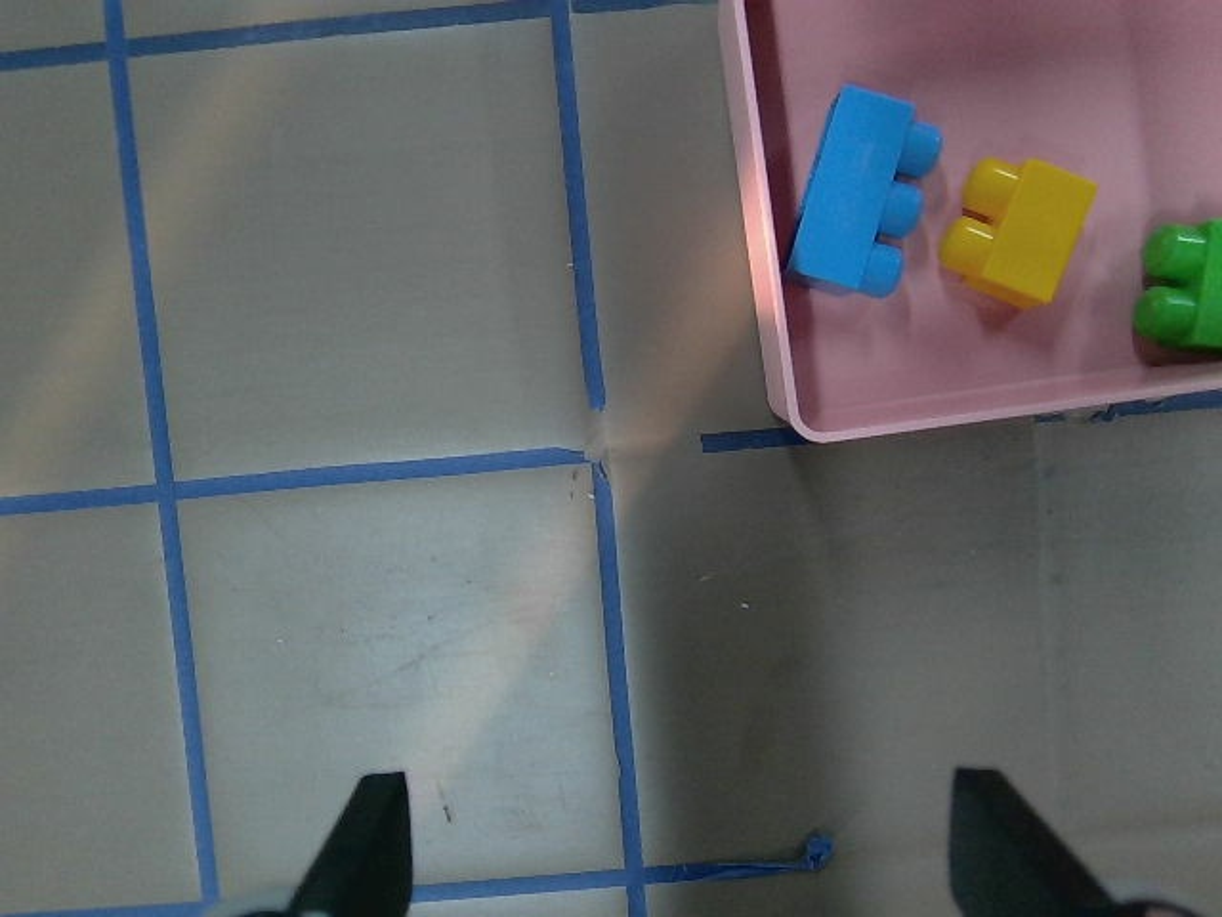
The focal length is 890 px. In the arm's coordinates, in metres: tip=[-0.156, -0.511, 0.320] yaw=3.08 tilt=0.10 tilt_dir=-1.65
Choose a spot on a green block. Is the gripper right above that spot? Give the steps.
Green block: pixel (1177, 314)
Spot straight below the gripper: (643, 559)
Offset right in the image: about 0.273 m
Offset up in the image: about 0.123 m
Image right, in the arm's axes = (cos(yaw), sin(yaw)) = (cos(3.08), sin(3.08)) = (-0.998, 0.062)
Image up, in the arm's axes = (-sin(yaw), cos(yaw)) = (-0.062, -0.998)
Move = offset right * image right + offset up * image up = 0.273 * (-0.998, 0.062) + 0.123 * (-0.062, -0.998) = (-0.280, -0.106) m
Goal = tip + move = (-0.156, -0.511) + (-0.280, -0.106) = (-0.436, -0.617) m
Length of the move = sqrt((-0.280)^2 + (-0.106)^2) = 0.299 m
Lined up (within 0.02 m)? 0.299 >= 0.02, so no
